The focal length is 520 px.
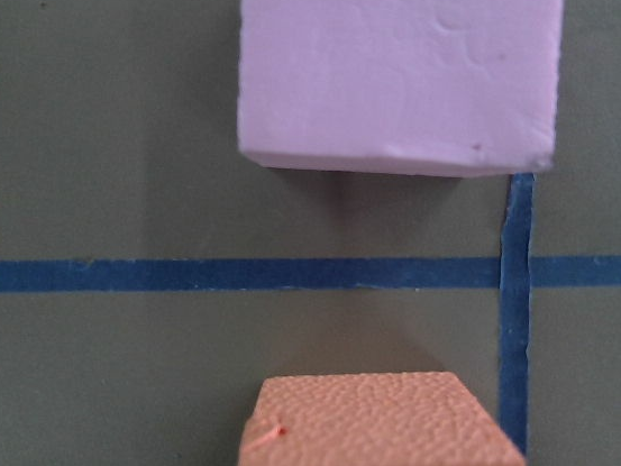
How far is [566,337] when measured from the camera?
0.16 metres

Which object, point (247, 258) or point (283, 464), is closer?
point (283, 464)

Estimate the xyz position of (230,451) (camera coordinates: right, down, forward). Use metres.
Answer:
(-0.025, 0.068, 0.163)

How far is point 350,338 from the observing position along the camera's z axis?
6.32 inches

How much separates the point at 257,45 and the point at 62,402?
12.5cm

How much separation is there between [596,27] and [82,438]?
7.89 inches

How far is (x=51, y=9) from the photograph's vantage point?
15.3cm

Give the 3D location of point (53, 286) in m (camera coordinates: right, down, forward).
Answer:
(-0.077, 0.016, 0.158)

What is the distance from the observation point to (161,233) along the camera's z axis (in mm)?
158

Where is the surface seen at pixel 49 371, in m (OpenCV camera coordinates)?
(-0.079, 0.042, 0.160)

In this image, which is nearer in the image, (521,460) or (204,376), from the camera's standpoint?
(521,460)

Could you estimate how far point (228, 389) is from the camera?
161 millimetres

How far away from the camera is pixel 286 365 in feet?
0.53

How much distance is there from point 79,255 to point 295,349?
2.79 inches

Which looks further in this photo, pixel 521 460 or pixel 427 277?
pixel 427 277

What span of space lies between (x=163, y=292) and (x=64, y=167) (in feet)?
0.15

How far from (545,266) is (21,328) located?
16.0 cm

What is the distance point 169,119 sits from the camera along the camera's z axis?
156 millimetres

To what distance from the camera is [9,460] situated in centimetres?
16.2

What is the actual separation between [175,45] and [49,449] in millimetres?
128

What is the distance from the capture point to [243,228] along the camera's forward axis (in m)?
0.16
